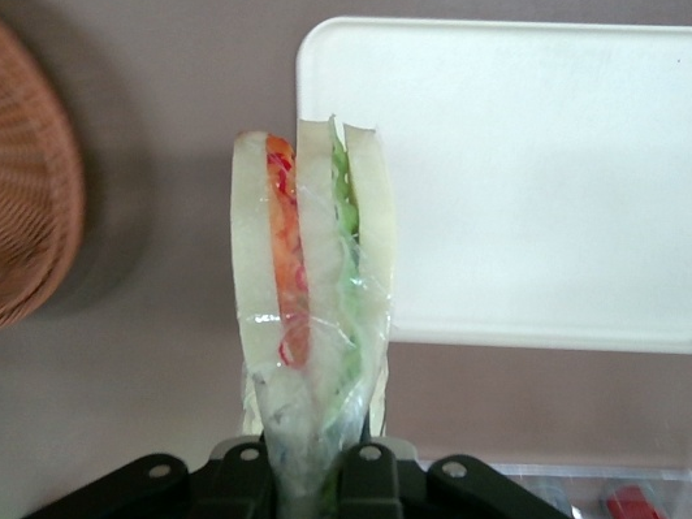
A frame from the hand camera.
Question: Depth reading at the surface at <531, 288> in m? Reply in plain English.
Answer: Somewhere near 0.435 m.

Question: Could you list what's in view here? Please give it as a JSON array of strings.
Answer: ["wrapped sandwich", "white tray", "brown woven basket", "black gripper", "clear plastic container with something red in it"]

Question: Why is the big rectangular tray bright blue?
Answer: It isn't blue; it's white.

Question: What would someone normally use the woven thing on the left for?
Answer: Holding or carrying things

Question: depth check: the surface at <341, 52> beyond the wrapped sandwich near <310, 275>? (Y/N)
Answer: Y

Question: When you look at this photo, can you tell me which of the two, the surface at <65, 394> or the surface at <173, 164>, is positioned farther away from the camera that took it? Reply in plain English.
Answer: It's the surface at <65, 394>.

Question: Depth to the surface at <281, 350>, please. In m, please. Reply in plain English.
Answer: Depth: 0.134 m.

